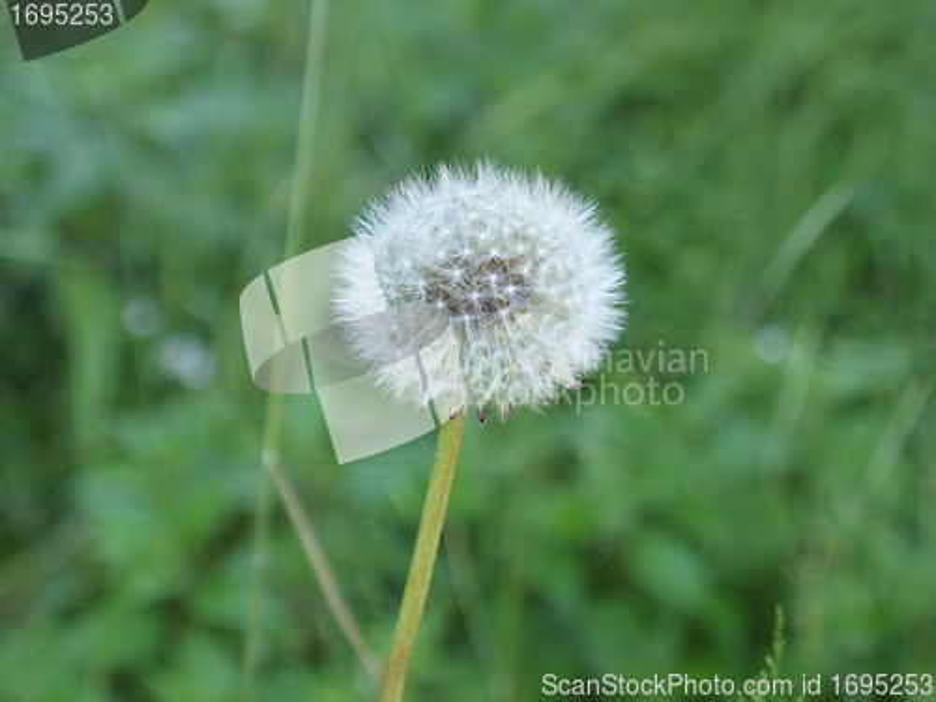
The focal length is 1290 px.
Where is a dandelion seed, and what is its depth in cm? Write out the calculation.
Position in the image: (495, 261)
Endpoints: (337, 264), (622, 309)
Apparent size = √((622 - 337)² + (309 - 264)²) = 289 px
Actual size ≈ 4.5 cm
Distance from the camera = focal length × actual size / apparent size = 1290 × 4.5 / 289 = 20.1 cm
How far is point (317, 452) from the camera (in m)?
0.283
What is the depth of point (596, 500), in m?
0.272
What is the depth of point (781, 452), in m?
0.291
